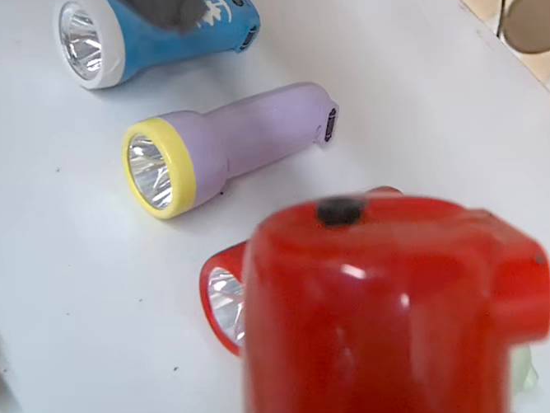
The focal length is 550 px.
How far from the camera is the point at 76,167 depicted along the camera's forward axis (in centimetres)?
29.5

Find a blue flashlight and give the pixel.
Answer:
(164,39)

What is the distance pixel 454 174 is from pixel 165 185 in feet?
0.703

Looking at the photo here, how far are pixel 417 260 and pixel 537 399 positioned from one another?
30.0 cm

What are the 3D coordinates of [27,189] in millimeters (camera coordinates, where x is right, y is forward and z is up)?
(-110, 281, 10)

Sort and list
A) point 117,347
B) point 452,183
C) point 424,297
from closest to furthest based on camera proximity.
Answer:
point 424,297, point 117,347, point 452,183

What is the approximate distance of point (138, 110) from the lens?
1.069 feet

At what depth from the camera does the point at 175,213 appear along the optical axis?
0.938ft

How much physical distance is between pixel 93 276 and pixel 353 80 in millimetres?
230

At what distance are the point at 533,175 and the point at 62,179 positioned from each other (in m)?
0.339

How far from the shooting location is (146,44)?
31.3cm

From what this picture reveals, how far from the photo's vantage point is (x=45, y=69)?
0.320m

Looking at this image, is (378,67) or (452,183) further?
(378,67)

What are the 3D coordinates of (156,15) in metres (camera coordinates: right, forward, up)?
(-0.024, 0.120, 0.038)

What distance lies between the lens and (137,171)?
290 mm

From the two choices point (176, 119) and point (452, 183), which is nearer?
point (176, 119)

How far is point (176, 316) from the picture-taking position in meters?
0.271

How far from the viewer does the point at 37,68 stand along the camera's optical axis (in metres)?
0.319
